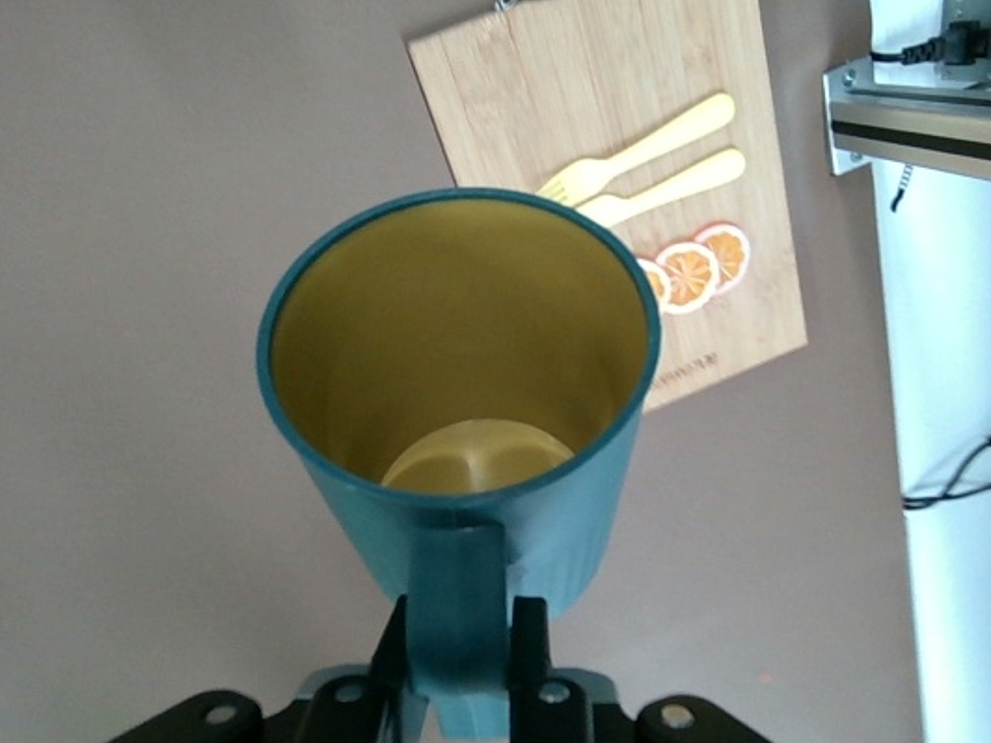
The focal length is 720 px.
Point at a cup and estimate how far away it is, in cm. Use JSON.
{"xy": [457, 349], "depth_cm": 21.4}
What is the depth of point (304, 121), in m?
0.475
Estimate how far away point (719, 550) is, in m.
0.731
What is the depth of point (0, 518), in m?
0.542
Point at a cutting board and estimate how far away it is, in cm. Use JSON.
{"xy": [548, 82], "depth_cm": 48.5}
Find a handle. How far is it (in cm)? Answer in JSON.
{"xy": [708, 114], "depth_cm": 51.4}
